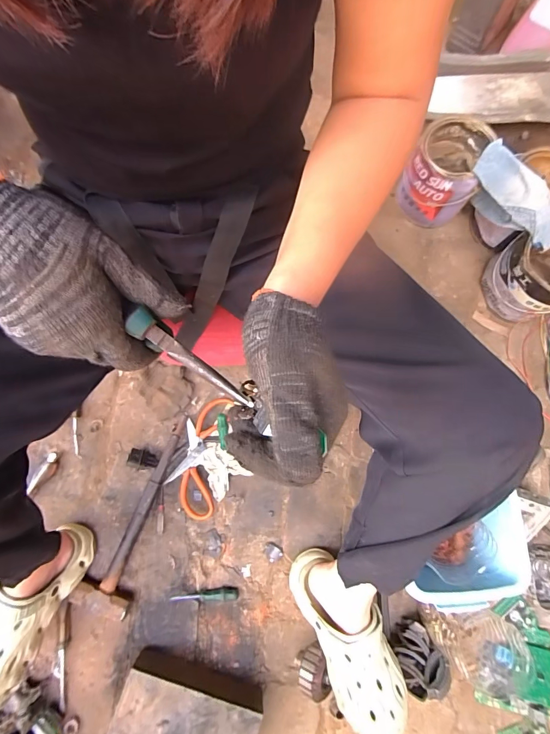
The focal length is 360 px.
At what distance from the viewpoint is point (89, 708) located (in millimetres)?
592

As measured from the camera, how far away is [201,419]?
2.350ft

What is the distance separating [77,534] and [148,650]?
0.742ft

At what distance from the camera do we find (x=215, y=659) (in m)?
0.626

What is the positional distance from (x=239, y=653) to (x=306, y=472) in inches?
25.01

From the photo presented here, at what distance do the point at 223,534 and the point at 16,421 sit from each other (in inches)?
18.59

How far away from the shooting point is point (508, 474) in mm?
357

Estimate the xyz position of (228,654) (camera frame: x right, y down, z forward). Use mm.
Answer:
(-80, 499, 629)

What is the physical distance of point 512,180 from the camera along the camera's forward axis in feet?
2.288

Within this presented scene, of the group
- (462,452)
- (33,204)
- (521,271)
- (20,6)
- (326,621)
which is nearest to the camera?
(20,6)

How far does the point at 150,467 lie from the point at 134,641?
290 millimetres

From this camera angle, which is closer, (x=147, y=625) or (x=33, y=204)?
(x=33, y=204)

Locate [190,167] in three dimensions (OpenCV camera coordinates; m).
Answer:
(-0.074, -0.176, 0.320)

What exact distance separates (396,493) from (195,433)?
1.343 feet

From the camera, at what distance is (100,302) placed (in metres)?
0.218

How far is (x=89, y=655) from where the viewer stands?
610 mm

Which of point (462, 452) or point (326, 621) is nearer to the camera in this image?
point (462, 452)

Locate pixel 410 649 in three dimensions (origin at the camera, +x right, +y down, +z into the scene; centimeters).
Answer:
(22.5, 47.1, 60.4)

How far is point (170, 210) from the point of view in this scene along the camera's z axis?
14.29 inches

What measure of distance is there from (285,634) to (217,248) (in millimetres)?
656

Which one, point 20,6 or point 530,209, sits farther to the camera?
point 530,209

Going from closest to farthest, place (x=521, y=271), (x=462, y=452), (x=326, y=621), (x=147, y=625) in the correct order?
(x=462, y=452), (x=326, y=621), (x=147, y=625), (x=521, y=271)

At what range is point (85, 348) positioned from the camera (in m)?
0.230
